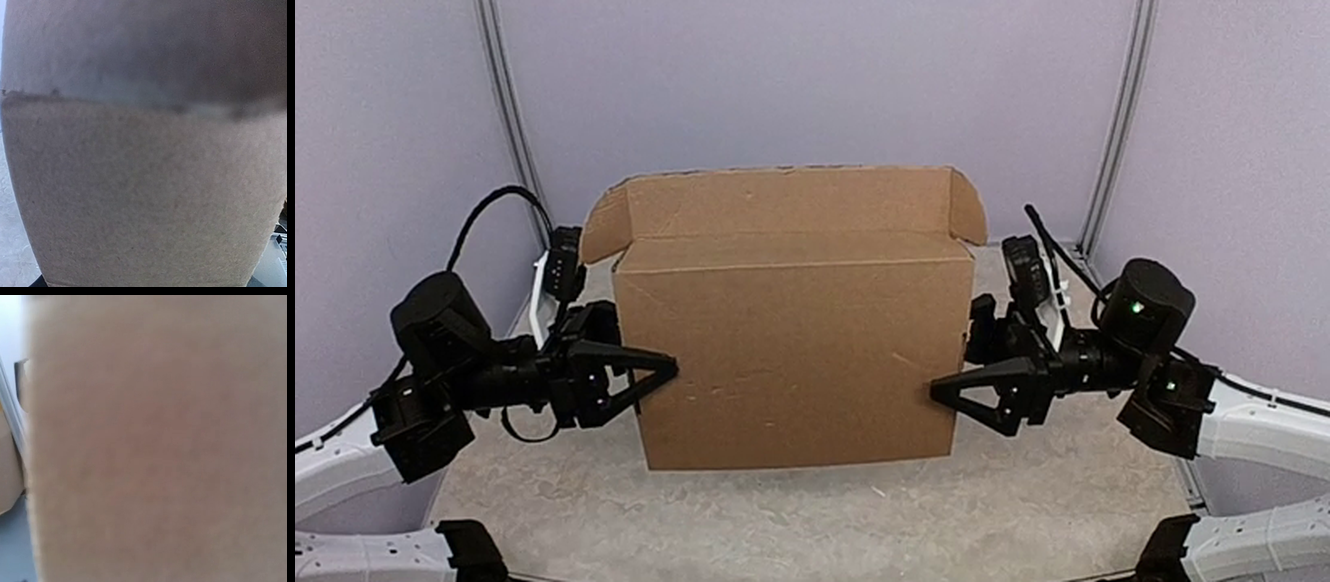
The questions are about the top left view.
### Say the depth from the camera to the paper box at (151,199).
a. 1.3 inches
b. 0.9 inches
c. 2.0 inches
c.

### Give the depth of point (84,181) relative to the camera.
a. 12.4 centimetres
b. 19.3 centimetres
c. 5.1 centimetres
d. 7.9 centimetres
c.

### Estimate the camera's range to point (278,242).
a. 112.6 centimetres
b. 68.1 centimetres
b.

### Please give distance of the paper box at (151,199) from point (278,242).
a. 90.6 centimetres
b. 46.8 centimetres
a.

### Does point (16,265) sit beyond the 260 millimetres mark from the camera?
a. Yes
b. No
a.

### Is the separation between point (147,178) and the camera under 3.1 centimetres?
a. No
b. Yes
a.

